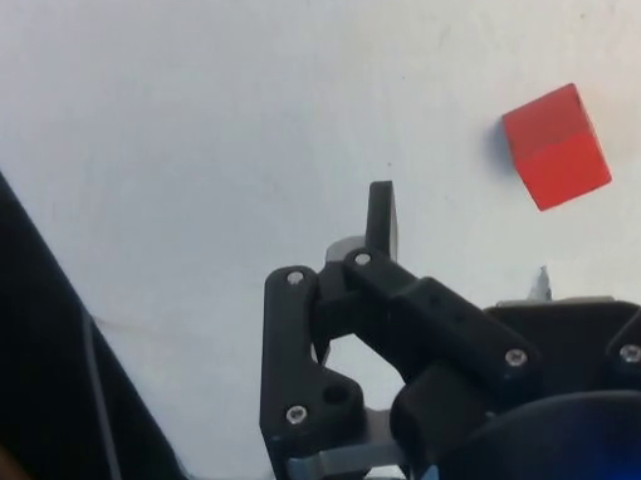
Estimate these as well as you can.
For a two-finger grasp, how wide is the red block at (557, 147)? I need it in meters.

Around 0.051 m across.

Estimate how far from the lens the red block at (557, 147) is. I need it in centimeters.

The camera is 46.0 cm from the red block at (557, 147).

